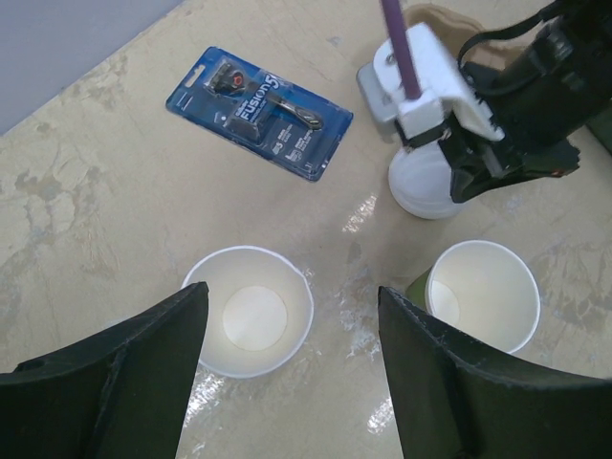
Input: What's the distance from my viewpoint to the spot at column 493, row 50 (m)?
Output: 0.390m
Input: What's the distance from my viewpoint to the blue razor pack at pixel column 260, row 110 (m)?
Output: 0.405m
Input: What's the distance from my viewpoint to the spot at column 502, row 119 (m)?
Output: 0.216m
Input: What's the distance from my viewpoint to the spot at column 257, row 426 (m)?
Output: 0.341m
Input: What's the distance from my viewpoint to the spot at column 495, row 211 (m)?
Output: 0.424m
